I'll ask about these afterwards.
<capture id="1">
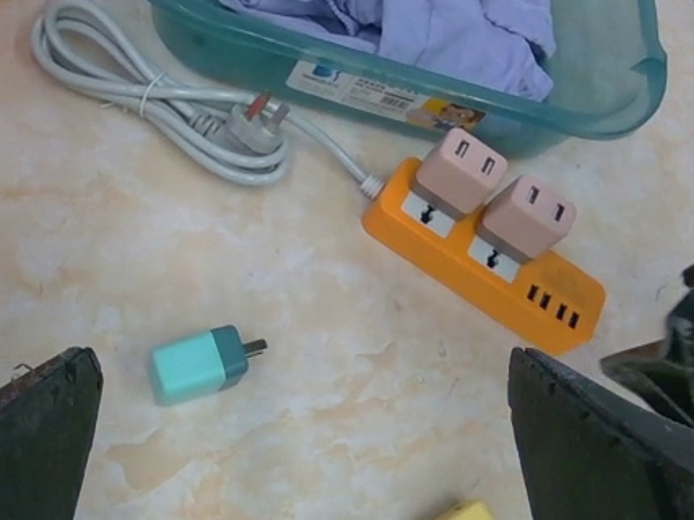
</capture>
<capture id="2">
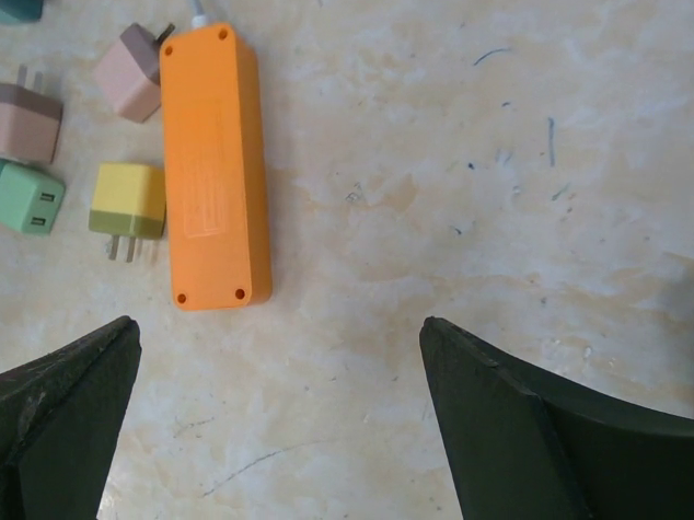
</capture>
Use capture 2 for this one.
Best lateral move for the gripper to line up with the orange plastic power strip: left.
